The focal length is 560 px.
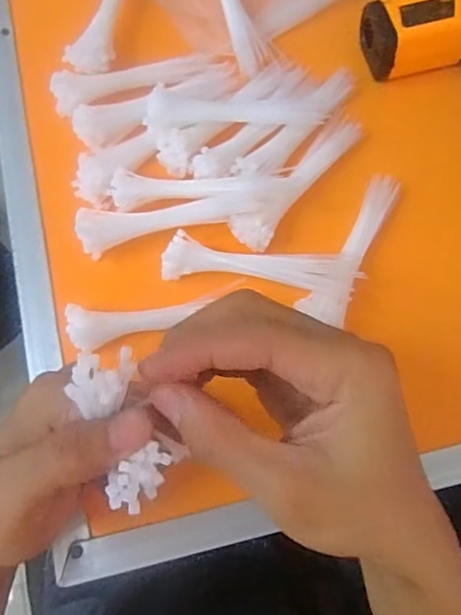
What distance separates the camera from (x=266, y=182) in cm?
31.2

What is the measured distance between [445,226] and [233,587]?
1.130ft

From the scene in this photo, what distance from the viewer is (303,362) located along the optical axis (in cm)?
19.3

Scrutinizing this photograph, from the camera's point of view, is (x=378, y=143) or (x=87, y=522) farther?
(x=378, y=143)

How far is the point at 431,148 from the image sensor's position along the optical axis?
32.8 cm

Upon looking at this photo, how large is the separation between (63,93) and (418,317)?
0.243 meters

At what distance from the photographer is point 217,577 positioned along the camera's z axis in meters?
0.475

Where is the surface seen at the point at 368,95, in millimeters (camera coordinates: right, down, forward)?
(85, -129, 338)

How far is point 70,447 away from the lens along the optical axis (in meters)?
0.201

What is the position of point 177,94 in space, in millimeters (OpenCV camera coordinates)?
(-30, -122, 327)

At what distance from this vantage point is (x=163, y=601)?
475 millimetres

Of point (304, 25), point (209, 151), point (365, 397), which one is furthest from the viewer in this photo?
point (304, 25)

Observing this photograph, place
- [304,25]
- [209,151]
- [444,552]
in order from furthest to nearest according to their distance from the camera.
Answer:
[304,25], [209,151], [444,552]

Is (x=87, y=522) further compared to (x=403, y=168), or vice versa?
(x=403, y=168)

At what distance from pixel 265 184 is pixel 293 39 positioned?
0.109 m

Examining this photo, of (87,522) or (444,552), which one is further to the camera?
(87,522)

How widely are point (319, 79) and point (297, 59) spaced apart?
20 mm

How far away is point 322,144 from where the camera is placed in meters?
0.326

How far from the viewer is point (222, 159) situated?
1.044 ft

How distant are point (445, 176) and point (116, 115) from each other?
0.197m

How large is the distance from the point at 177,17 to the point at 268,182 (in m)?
0.135

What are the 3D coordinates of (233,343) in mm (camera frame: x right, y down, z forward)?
(1, 12, 192)

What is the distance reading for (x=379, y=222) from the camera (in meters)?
0.307
